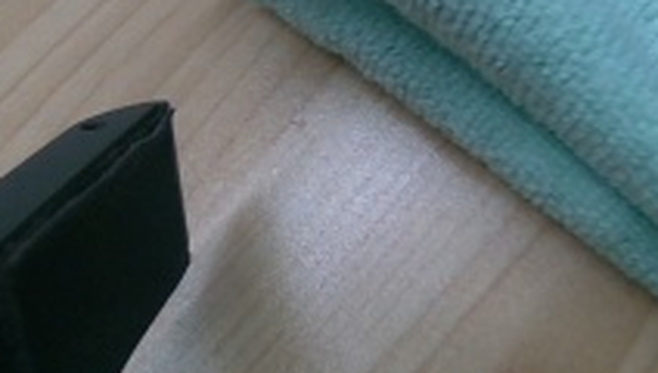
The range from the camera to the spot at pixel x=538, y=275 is 4.1 inches.
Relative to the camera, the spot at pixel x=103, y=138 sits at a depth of 3.3 inches.
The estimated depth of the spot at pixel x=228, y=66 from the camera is 4.9 inches.
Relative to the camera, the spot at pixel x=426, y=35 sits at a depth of 4.0 inches.
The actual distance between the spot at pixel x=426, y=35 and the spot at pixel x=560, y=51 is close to 0.9 inches.
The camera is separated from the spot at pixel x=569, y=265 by 4.1 inches.
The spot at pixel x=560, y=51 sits 3.3 inches from the camera.
